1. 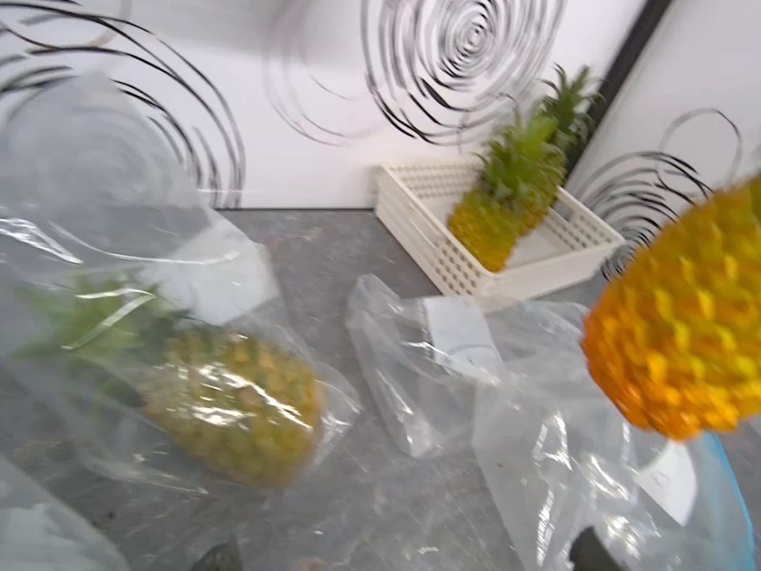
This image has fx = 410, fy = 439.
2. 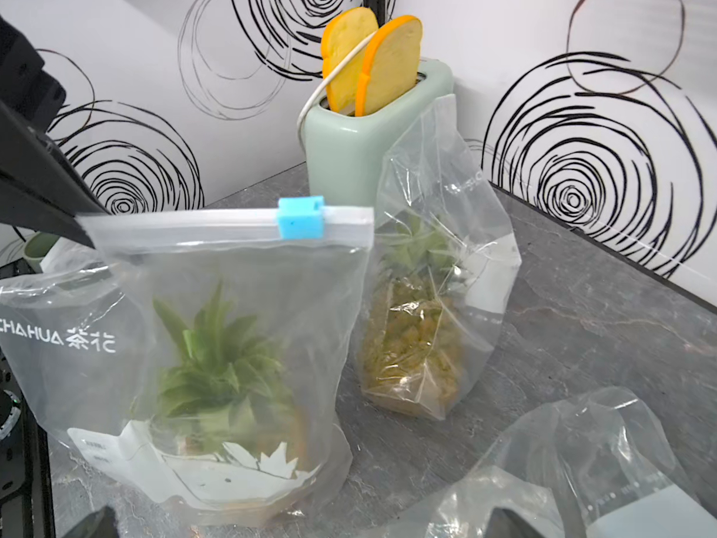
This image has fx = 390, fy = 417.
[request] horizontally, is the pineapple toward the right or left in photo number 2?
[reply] Left
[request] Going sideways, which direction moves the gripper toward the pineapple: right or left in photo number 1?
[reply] Right
